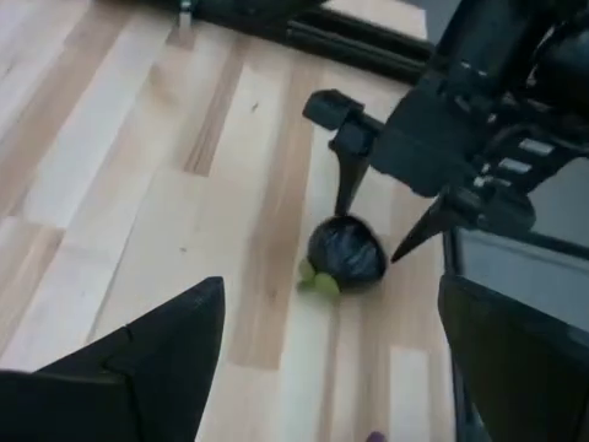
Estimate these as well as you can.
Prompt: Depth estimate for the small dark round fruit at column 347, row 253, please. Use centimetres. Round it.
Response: Roughly 30 centimetres.

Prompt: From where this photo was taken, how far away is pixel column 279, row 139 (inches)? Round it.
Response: 16 inches.

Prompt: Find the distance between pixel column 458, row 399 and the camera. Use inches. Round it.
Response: 12 inches, roughly.

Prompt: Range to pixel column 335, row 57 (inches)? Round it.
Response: I'd estimate 19 inches.

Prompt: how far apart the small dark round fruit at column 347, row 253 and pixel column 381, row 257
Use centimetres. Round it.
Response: That's roughly 3 centimetres.

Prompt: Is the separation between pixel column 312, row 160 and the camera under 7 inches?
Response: No

